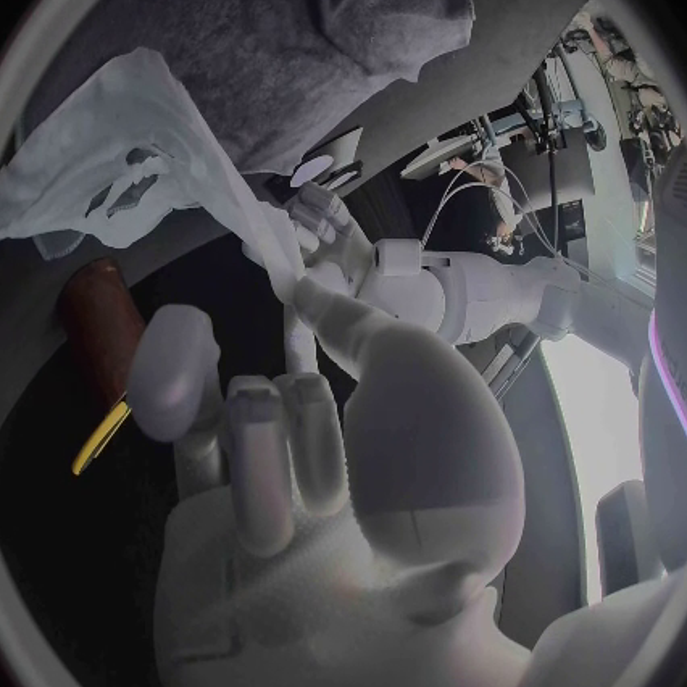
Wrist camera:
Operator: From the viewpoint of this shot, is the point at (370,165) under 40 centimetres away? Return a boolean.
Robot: false
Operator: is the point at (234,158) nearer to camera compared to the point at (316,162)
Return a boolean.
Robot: true
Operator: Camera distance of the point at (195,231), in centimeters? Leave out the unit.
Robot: 27.7
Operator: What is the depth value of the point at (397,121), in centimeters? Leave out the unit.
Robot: 31.3
